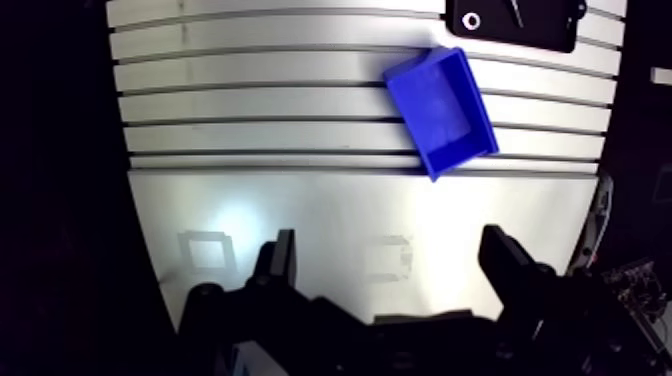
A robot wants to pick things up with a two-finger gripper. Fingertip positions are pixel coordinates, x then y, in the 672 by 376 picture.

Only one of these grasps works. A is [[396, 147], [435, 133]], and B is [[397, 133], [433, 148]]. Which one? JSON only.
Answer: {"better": "A", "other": "off_balance"}

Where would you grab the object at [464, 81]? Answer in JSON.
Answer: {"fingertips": [[455, 111], [489, 88]]}

